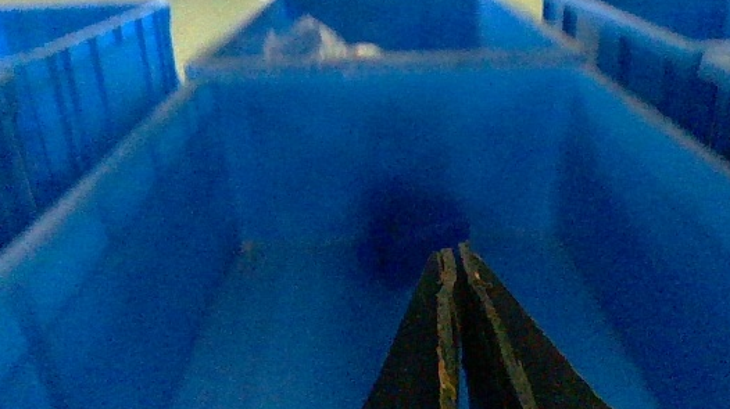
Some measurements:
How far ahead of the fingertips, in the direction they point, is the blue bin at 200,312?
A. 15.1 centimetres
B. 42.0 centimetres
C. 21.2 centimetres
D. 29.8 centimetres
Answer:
C. 21.2 centimetres
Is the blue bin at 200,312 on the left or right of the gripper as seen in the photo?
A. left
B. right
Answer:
A. left
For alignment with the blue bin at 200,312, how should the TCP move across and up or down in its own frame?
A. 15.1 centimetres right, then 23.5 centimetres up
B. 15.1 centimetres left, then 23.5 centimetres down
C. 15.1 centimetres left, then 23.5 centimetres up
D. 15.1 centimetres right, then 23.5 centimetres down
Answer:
B. 15.1 centimetres left, then 23.5 centimetres down
